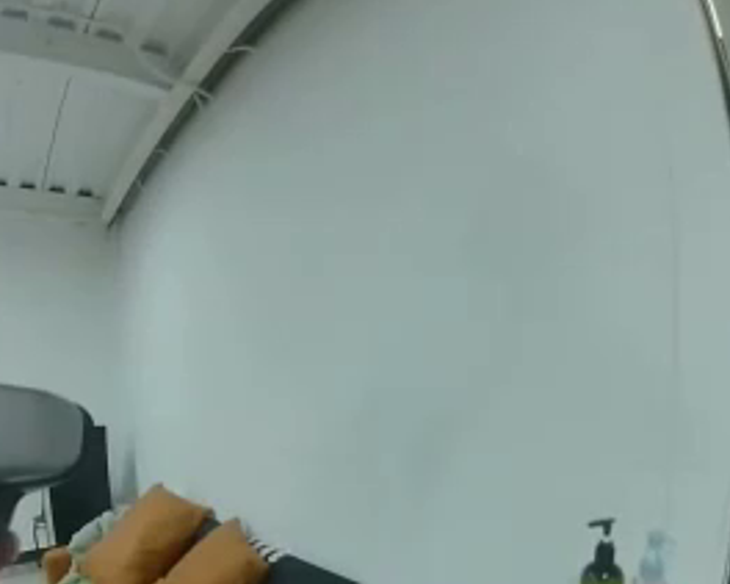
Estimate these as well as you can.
Question: Does the camera see the point at column 537, row 358 at a greater distance than the point at column 153, row 145?
Answer: nope

Question: Of the two, the point at column 167, row 267 and the point at column 546, row 535, which is closest to the camera? Tell me briefly.
Answer: the point at column 546, row 535

Question: Estimate how far the point at column 537, row 358 lies from the point at column 546, row 535 in the physical scene. No need to be exact. Tell me briefly.
Answer: Approximately 30 centimeters.

